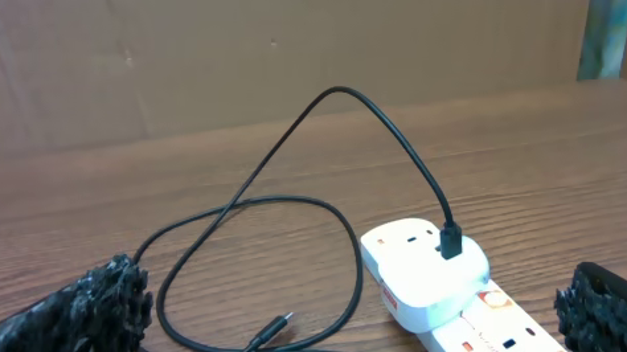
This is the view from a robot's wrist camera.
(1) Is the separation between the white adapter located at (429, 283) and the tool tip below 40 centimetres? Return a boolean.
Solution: True
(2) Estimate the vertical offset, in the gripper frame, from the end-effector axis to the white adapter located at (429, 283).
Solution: Down: 12.8 centimetres
